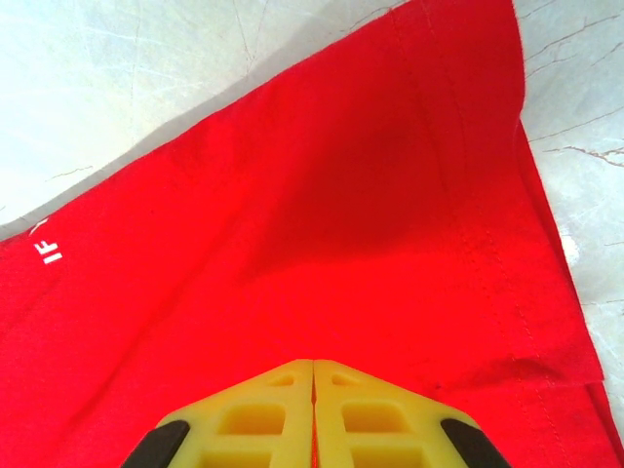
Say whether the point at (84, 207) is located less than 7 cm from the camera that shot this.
Nope
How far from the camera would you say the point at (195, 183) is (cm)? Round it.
Around 13 cm.
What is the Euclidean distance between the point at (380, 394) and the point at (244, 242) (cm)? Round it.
About 8 cm.
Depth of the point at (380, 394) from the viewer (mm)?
Depth: 71 mm.
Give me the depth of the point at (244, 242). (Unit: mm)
About 133 mm from the camera.
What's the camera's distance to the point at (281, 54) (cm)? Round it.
Around 11 cm.
